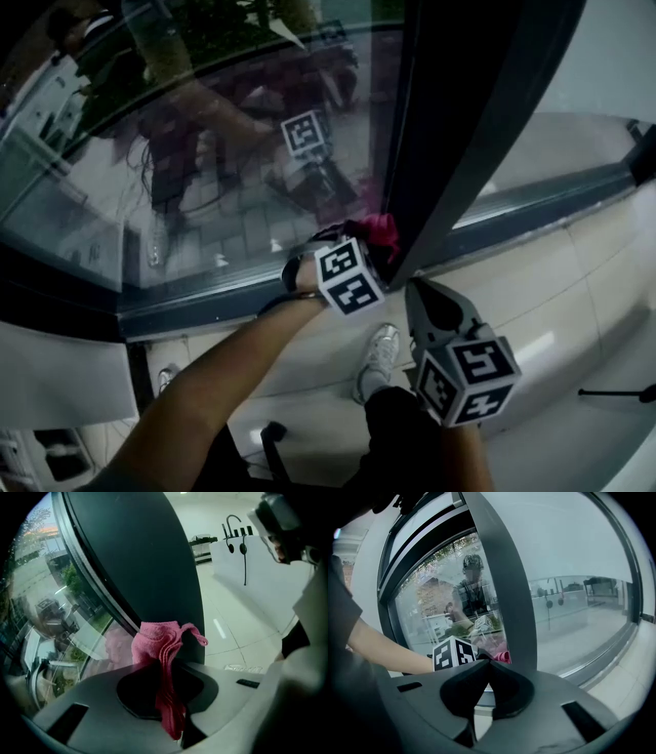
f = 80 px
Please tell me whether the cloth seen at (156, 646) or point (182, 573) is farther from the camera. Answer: the cloth seen at (156, 646)
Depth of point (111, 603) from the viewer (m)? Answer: roughly 0.092 m
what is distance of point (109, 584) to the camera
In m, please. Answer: roughly 0.079 m
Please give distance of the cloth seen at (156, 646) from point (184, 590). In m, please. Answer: roughly 0.076 m
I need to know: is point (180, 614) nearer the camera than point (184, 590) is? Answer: no
